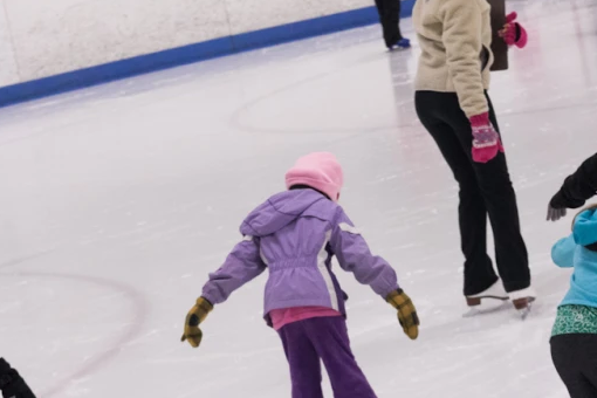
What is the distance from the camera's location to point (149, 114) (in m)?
22.6

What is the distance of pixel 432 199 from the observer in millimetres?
12543

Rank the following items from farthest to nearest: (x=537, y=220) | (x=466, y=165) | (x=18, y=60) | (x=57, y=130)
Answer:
(x=18, y=60) > (x=57, y=130) > (x=537, y=220) > (x=466, y=165)

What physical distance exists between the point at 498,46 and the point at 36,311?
3.27 m

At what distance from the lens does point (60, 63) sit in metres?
29.1

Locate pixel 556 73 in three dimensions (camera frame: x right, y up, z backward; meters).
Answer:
(1.78, 0.87, -18.22)

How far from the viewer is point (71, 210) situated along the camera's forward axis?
15.7 meters

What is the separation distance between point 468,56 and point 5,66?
20.4m

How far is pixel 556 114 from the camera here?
50.0 feet

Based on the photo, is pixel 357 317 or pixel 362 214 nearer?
pixel 357 317

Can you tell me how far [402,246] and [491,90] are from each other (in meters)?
7.12

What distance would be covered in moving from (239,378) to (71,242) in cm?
531

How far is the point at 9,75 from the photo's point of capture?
28.7m

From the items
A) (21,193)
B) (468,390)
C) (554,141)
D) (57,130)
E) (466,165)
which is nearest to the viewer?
(468,390)

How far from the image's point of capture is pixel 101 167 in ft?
59.6

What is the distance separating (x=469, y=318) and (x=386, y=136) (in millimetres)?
7035

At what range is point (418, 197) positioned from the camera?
1272 cm

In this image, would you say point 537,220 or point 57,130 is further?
point 57,130

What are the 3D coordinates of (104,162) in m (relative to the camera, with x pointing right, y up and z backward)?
(-1.36, 0.26, -18.61)

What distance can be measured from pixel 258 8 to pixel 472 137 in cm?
2181

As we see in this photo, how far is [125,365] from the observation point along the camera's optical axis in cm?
955

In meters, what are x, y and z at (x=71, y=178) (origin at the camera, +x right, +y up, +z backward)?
(-1.52, 0.14, -17.80)

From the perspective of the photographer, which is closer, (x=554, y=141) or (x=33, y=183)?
(x=554, y=141)
